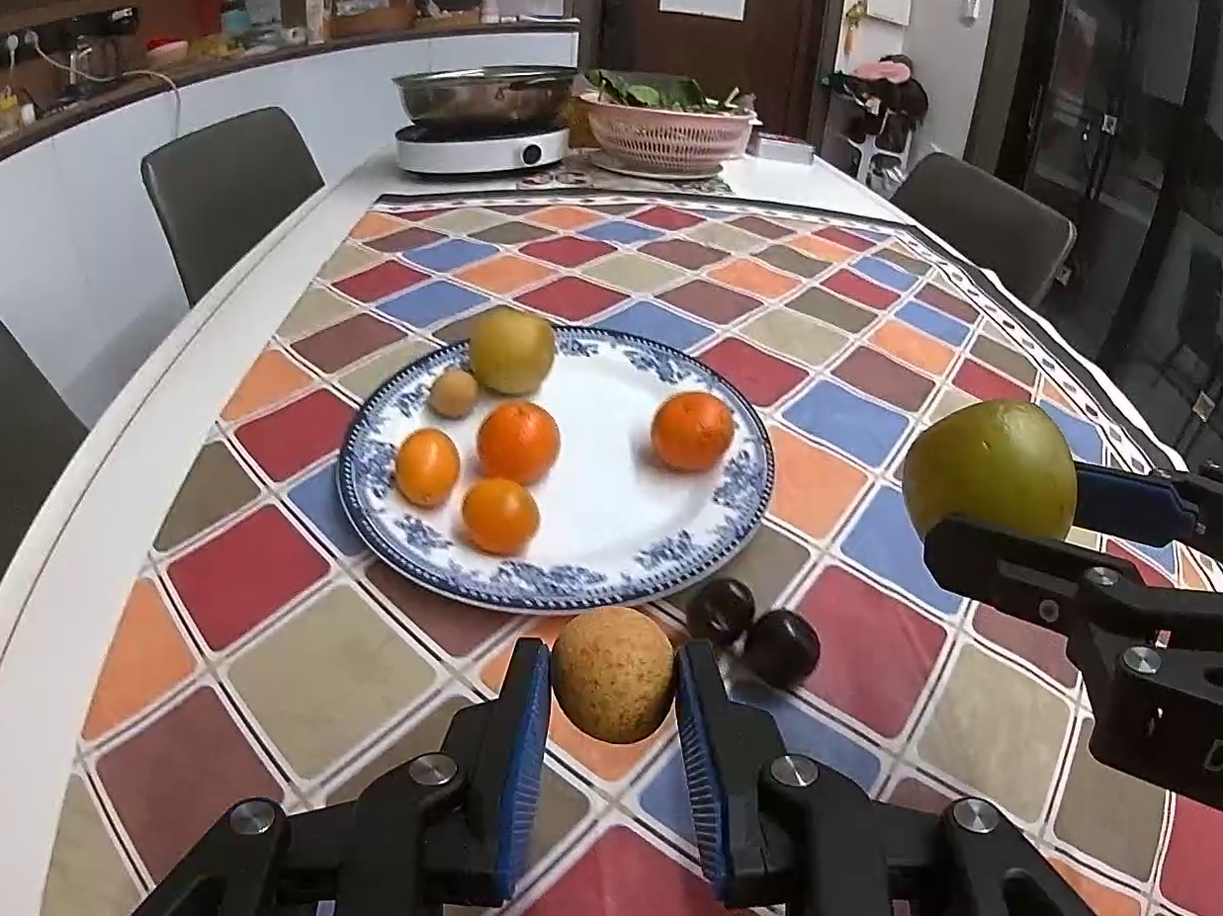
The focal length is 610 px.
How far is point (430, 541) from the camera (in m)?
0.255
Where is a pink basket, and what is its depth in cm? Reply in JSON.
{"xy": [659, 141], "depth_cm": 68.7}
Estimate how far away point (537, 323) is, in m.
0.331
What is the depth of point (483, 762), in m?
0.080
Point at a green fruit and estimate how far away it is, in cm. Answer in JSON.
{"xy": [995, 462], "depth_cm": 12.3}
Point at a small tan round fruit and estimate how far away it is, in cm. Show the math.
Location: (610, 654)
Opposite edges: (612, 607), (612, 742)
Apparent size = 742 - 607 = 135 px
Physical size ~ 2.7 cm
Distance = focal length * physical size / apparent size = 610 * 2.7 / 135 = 12.2 cm
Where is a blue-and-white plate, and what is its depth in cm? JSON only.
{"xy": [632, 530], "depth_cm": 27.5}
